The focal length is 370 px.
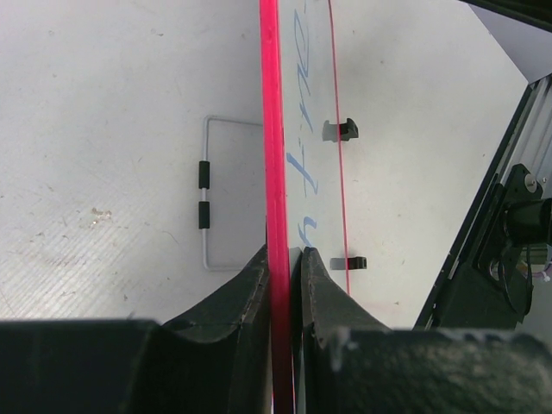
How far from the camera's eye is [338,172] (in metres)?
0.427

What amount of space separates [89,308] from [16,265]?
63 millimetres

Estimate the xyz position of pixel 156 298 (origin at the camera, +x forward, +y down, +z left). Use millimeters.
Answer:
(339, 82, 106)

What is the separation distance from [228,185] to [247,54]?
5.76 inches

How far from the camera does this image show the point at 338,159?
430 mm

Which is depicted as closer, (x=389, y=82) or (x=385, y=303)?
(x=385, y=303)

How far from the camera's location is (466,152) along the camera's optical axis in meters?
0.522

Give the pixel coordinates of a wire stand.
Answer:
(204, 215)

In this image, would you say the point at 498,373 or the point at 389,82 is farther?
the point at 389,82

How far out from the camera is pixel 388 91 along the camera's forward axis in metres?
0.479

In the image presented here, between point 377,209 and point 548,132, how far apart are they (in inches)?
16.13

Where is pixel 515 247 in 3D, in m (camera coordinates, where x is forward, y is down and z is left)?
(0.522, 0.060, -0.353)

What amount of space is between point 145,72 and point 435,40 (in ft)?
1.344

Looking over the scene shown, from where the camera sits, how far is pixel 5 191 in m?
0.309

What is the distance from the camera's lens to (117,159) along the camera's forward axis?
0.344 meters

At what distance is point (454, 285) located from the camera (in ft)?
1.562

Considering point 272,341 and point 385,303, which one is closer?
point 272,341

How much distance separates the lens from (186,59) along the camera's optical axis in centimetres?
38.1
